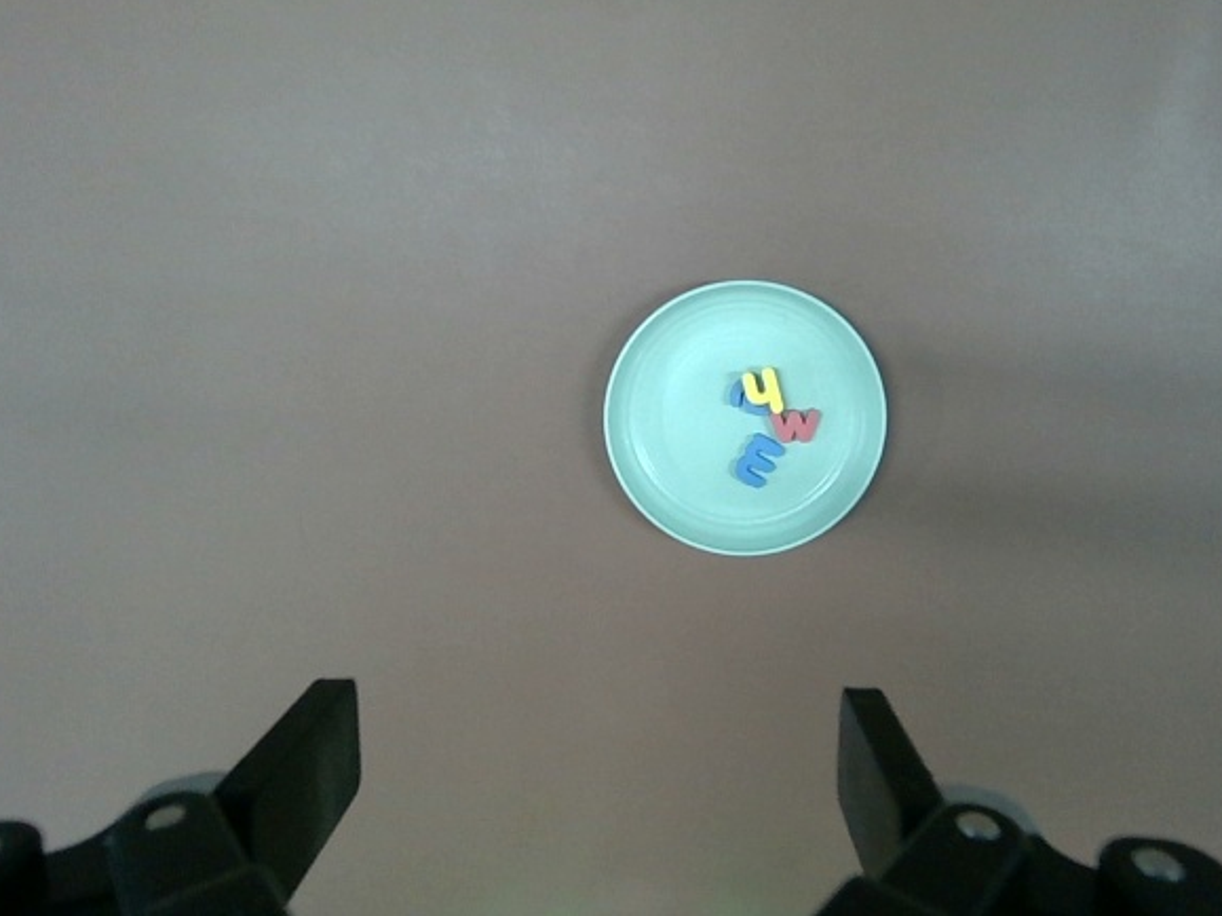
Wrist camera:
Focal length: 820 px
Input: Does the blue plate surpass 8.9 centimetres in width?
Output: Yes
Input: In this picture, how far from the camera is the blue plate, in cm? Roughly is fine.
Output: 61 centimetres
